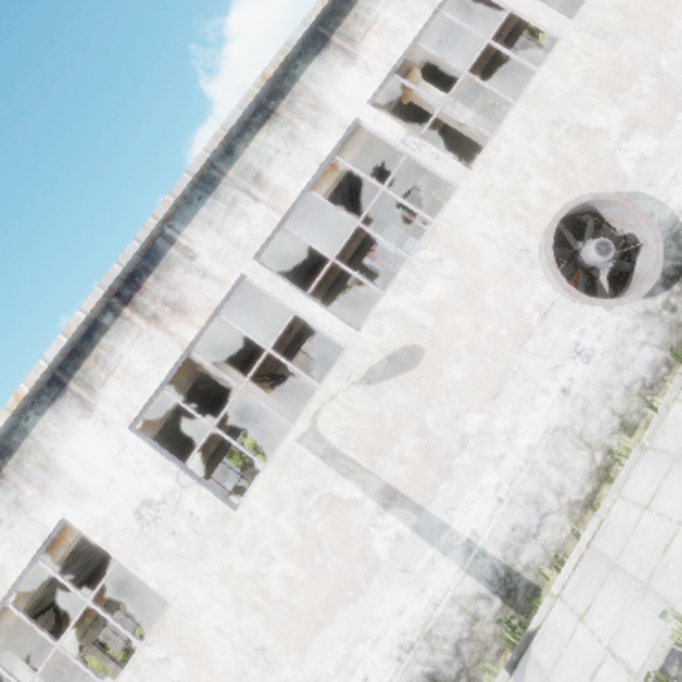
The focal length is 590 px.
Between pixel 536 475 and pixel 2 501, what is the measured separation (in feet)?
33.4

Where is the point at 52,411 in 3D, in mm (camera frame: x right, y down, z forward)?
(-5657, 1302, 11761)

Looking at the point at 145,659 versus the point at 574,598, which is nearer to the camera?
the point at 574,598

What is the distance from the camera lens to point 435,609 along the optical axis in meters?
11.4

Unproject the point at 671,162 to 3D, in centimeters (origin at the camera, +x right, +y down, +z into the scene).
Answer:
(683, -373, 1172)

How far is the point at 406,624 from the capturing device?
37.5 ft

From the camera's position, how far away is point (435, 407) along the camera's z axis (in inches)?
456

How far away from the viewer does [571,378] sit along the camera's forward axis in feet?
37.9

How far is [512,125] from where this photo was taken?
11.8 m

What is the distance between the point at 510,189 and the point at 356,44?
4.56m

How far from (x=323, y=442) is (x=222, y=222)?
4.85 meters

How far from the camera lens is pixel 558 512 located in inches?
451

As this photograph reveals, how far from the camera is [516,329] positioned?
11.6 meters

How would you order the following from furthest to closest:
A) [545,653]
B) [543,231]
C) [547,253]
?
[543,231] → [547,253] → [545,653]

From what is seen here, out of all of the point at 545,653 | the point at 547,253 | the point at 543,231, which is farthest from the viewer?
the point at 543,231

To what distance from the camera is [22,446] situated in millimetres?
11737

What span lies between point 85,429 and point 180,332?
2.59m

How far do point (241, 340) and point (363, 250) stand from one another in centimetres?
826

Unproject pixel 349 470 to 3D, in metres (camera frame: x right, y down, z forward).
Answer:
(0.16, 2.37, 11.58)

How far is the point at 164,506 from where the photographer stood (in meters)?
11.6

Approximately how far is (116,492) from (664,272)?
1154cm

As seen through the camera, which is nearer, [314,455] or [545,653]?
[545,653]

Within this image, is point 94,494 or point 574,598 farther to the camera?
point 94,494
